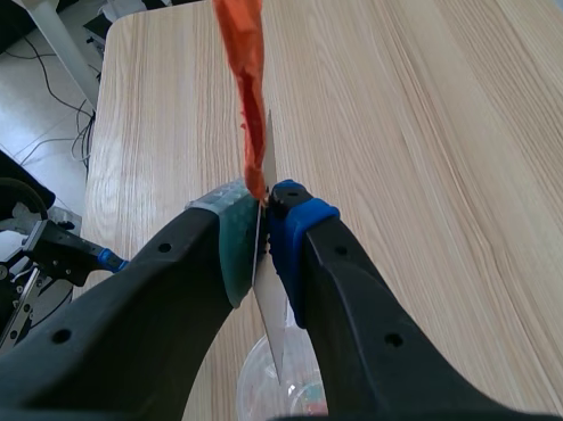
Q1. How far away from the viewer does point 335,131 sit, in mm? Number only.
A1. 492

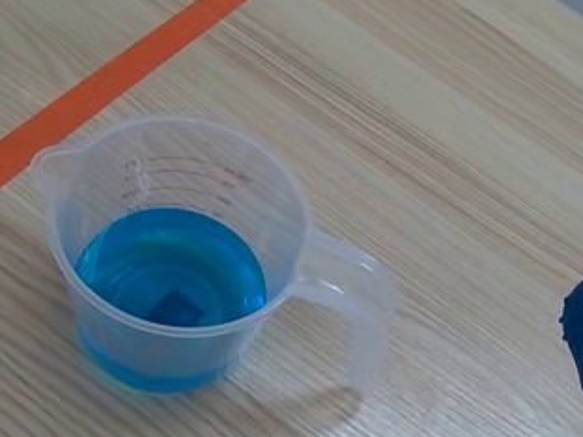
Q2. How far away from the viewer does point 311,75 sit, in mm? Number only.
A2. 449

